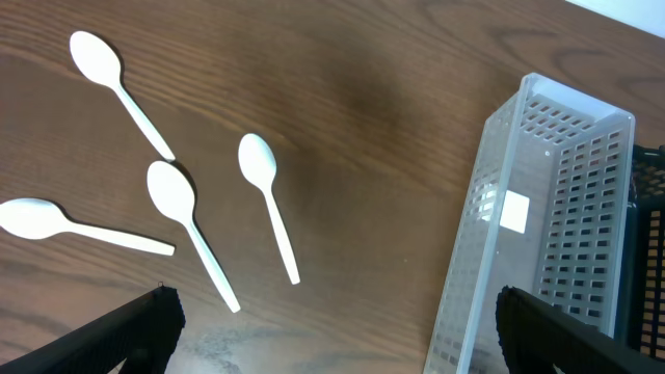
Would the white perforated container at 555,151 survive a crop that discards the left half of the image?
yes
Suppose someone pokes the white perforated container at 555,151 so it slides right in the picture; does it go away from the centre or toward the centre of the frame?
away from the centre
